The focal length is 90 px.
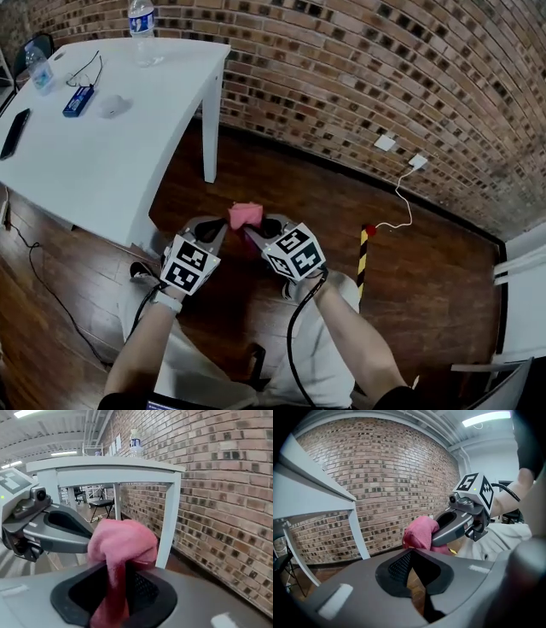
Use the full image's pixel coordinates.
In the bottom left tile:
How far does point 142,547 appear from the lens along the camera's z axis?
94mm

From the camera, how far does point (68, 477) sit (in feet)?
0.611

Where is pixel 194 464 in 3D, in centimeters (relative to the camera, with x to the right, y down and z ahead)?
(42.7, -37.4, 58.7)

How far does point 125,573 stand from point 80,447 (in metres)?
5.048

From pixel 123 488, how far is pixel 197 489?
1.279 meters

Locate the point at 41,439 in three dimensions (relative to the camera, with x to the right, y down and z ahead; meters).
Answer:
(-3.276, -2.957, 1.707)

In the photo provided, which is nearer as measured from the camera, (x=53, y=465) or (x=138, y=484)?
(x=53, y=465)

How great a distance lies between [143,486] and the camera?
3.821ft

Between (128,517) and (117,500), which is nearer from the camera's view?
(117,500)

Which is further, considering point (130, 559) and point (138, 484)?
point (138, 484)

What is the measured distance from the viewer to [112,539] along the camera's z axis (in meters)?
0.086

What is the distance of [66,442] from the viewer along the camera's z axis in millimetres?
2380

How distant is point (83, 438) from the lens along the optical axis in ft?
8.165

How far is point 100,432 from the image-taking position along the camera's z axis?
2204mm

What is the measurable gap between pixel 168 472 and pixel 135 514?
111.4cm

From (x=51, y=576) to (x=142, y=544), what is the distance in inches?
3.24

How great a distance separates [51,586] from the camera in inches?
1.40
